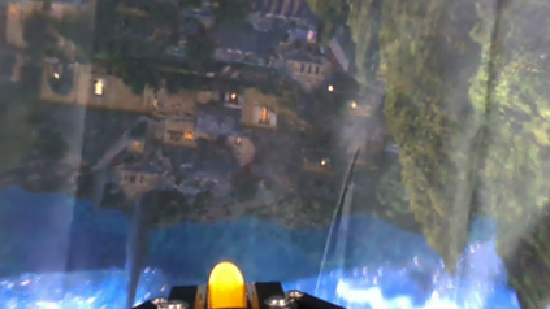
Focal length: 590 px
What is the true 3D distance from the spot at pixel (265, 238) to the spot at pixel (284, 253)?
1.3 cm

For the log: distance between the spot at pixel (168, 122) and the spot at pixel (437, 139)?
13.9 cm

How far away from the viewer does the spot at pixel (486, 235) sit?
31.9 cm

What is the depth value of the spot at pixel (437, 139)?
31.2 cm

